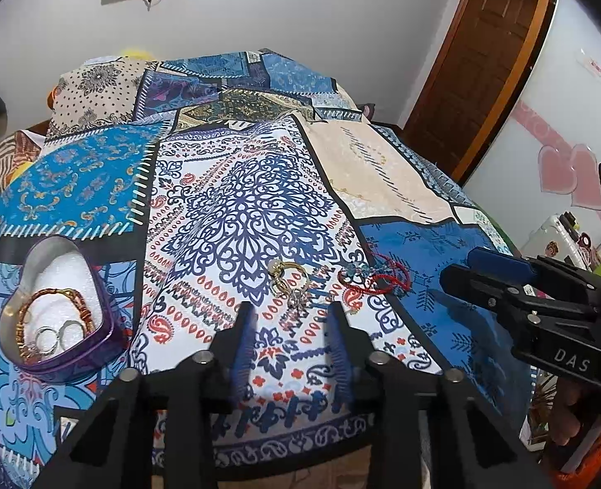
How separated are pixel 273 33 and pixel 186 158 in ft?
4.508

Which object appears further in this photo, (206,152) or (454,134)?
(454,134)

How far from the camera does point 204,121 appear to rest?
337mm

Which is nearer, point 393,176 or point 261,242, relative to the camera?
point 261,242

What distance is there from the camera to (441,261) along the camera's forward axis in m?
0.177

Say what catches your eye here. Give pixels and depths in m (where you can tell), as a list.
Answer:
- gold bracelet (54, 300)
- wooden door (482, 69)
- purple heart-shaped tin (85, 360)
- patterned bedspread (250, 194): 0.177 m

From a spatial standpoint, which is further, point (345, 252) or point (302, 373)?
point (345, 252)

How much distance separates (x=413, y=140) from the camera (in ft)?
6.289

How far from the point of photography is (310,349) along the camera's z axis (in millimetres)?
116

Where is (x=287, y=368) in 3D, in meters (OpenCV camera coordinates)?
(-0.006, 0.056, 0.106)

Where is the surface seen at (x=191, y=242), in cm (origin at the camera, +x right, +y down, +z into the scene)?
(-7.1, -0.1, 15.5)

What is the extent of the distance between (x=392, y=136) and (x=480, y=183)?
0.948m

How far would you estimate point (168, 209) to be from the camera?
20.4 centimetres

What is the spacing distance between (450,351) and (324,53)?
68.22 inches

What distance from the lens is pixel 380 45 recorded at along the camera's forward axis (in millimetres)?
1326

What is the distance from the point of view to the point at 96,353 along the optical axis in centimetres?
10.2

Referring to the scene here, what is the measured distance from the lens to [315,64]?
4.401 feet

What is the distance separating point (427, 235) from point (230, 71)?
0.705m
